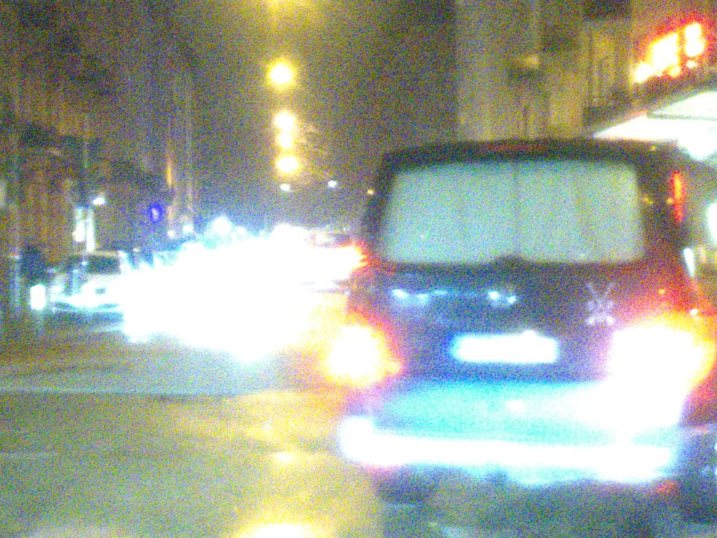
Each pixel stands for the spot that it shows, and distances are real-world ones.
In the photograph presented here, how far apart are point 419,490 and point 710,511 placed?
138cm

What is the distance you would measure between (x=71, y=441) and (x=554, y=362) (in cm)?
565

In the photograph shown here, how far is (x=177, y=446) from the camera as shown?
44.8 feet

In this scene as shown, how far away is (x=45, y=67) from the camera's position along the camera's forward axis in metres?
61.3

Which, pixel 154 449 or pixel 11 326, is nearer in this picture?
pixel 154 449

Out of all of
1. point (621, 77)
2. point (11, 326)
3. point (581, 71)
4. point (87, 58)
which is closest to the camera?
point (11, 326)

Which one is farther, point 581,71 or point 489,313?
point 581,71

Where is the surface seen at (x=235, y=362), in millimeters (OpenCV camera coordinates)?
(-1291, 972, 20544)

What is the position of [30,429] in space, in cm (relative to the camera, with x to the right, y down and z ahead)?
(-246, 120, 1469)

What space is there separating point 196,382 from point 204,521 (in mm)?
8351

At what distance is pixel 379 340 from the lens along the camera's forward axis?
9.49m

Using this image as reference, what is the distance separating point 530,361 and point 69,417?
7420mm

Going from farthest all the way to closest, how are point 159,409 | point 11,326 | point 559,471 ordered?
point 11,326, point 159,409, point 559,471

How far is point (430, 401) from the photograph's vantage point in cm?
935

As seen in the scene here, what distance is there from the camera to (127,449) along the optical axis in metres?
13.6

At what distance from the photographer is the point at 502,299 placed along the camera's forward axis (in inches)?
367

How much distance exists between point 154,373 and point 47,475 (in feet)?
25.8

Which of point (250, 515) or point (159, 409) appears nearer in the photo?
point (250, 515)

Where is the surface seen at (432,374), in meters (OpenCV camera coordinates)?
(0.35, 0.50, 9.41)

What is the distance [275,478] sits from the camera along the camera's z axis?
38.8ft

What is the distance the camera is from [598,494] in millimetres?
9180

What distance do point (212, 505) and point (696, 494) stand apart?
107 inches

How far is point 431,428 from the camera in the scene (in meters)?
9.33
